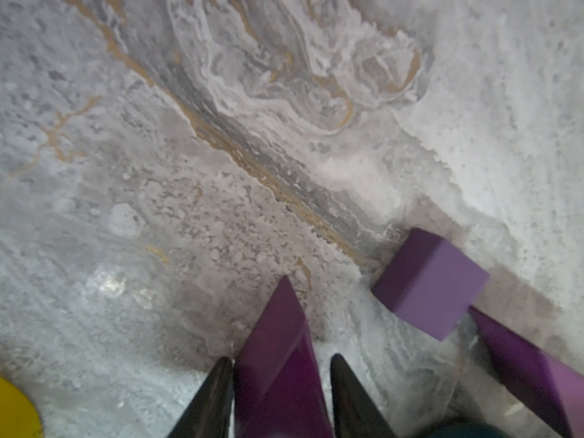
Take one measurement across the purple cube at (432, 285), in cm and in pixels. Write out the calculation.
Real span ~ 3.2 cm
Opposite edges: (393, 258), (467, 309)
Apparent span = sqrt((467 - 393)**2 + (309 - 258)**2) = 90 px
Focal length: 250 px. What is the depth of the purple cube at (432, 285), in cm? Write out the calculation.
Depth = focal length * real span / apparent span = 250 * 3.2 / 90 = 8.9 cm
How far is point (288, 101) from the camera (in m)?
0.077
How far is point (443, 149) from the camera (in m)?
0.090
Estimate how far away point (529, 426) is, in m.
0.144
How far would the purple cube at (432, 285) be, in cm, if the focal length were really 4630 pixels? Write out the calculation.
Depth = focal length * real span / apparent span = 4630 * 3.2 / 90 = 164.6 cm
